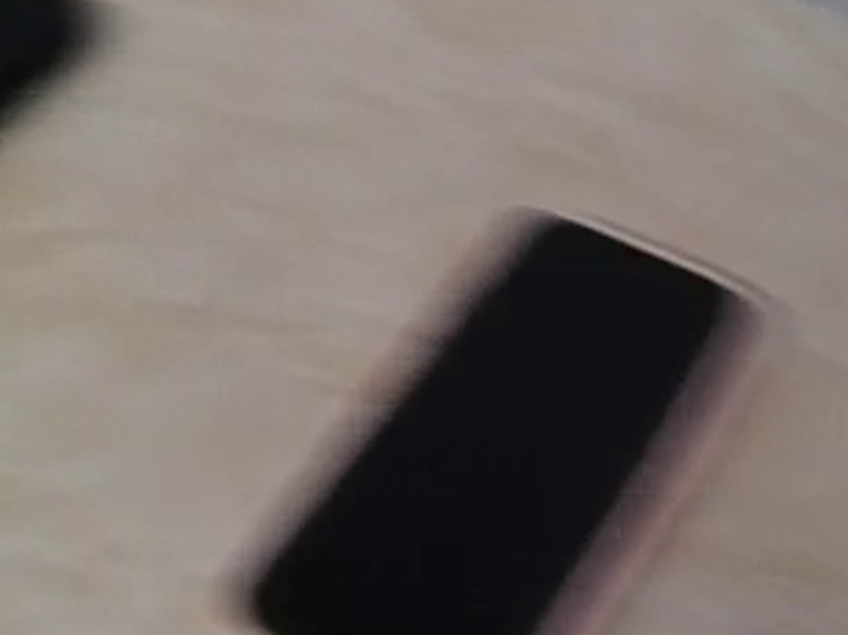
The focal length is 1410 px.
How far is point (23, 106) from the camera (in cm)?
41.9
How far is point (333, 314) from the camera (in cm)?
37.5
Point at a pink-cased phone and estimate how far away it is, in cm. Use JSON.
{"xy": [716, 384], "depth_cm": 36.7}
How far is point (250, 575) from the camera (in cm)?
31.8
